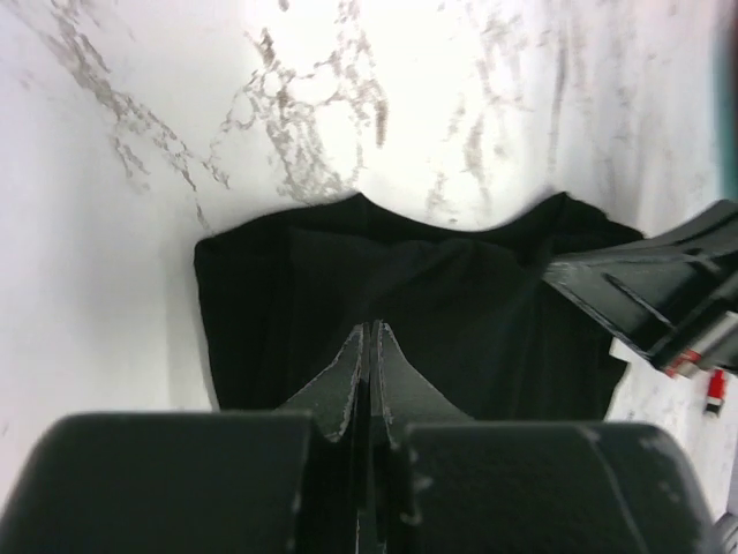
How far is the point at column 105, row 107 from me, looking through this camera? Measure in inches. 5.6 inches.
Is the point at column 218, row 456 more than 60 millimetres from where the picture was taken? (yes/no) No.
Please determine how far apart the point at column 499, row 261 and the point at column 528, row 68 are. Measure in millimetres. 114 millimetres.
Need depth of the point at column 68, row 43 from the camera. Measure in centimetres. 13.4 centimetres.
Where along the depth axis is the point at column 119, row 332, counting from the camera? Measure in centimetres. 15.2 centimetres.
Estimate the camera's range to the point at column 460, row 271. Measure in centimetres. 24.0 centimetres.
